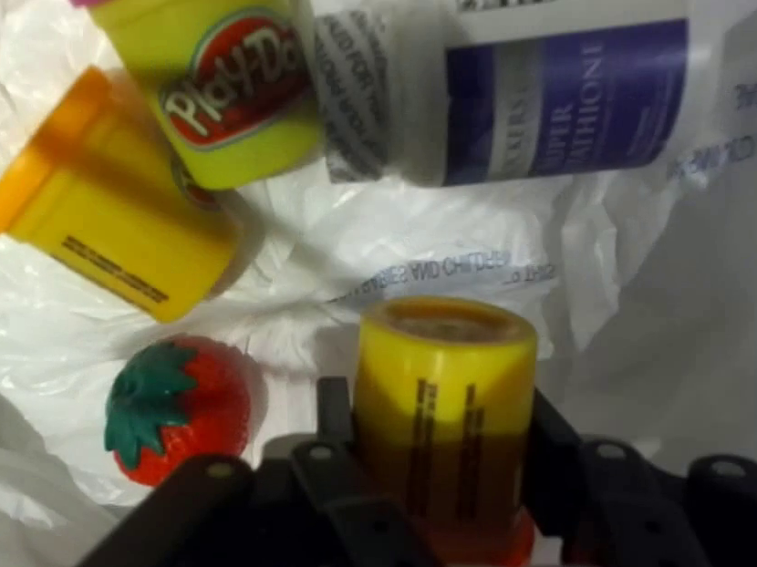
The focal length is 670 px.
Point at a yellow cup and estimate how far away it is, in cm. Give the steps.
Pixel: (97, 198)
Edge pixels: (29, 141), (214, 283)
Size in the image = √((214 − 29)² + (283 − 141)²) = 233 px
Physical size ≈ 5.6 cm
Distance = focal length × physical size ÷ size in the image = 670 × 5.6 ÷ 233 = 16.1 cm
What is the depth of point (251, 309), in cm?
21.7
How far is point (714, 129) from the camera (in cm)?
16.9
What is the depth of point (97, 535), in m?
0.248
